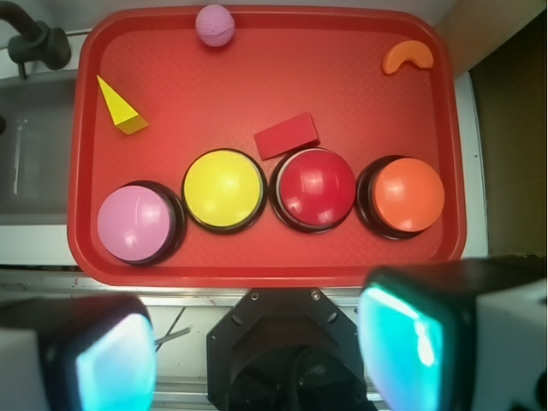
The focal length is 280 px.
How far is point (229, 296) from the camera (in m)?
0.29
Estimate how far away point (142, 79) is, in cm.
30.1
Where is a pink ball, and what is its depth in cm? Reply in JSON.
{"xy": [213, 24], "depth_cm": 27.4}
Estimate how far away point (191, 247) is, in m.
0.29
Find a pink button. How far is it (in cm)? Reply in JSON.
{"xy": [135, 223], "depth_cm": 25.4}
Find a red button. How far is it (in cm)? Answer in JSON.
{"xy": [315, 187], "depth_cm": 26.0}
